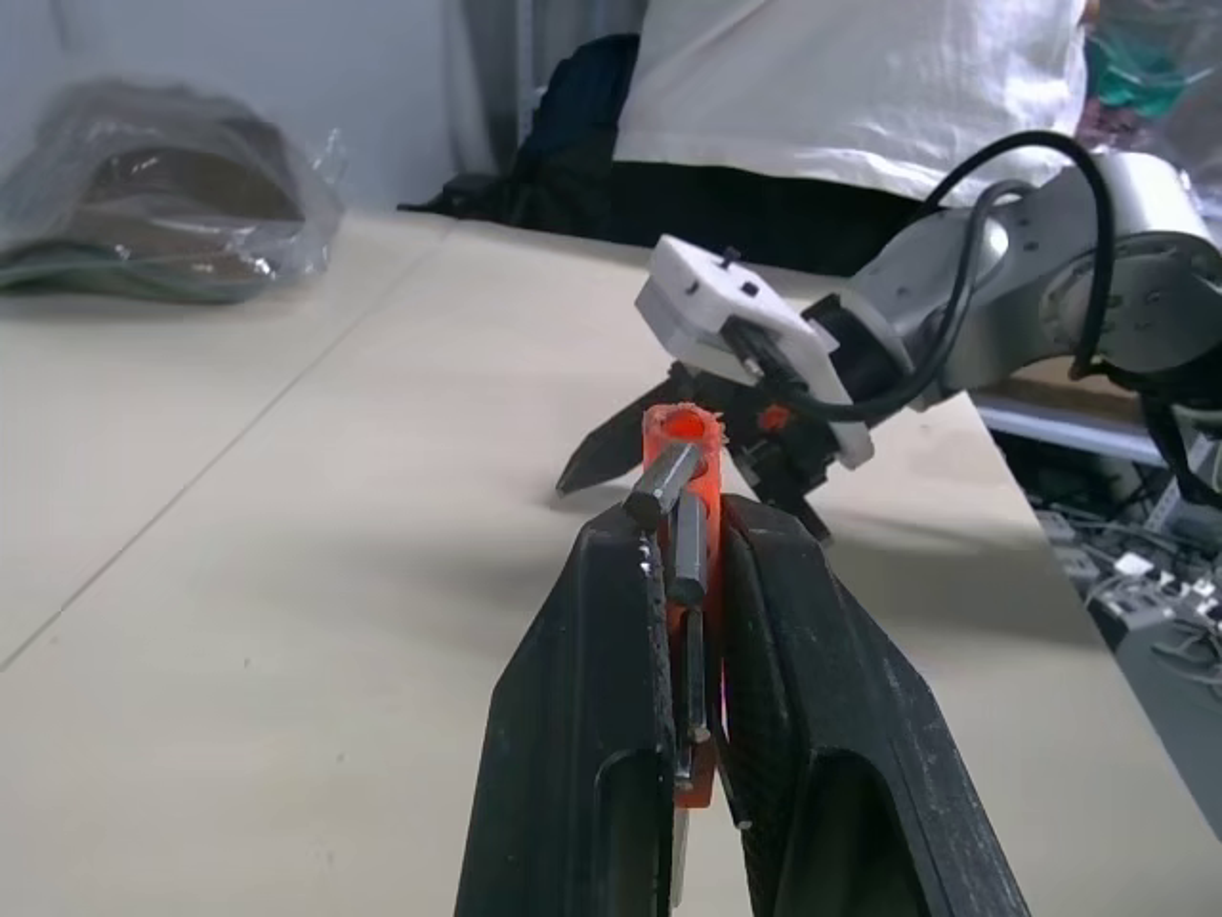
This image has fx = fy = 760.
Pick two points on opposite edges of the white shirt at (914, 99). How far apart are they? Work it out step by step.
Actual span ≈ 39.1 cm
Edge pixels: (629, 99), (1081, 99)
Span in the image = 1081 - 629 = 452 px
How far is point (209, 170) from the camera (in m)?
0.472
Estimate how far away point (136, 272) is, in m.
0.438
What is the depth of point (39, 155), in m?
0.452
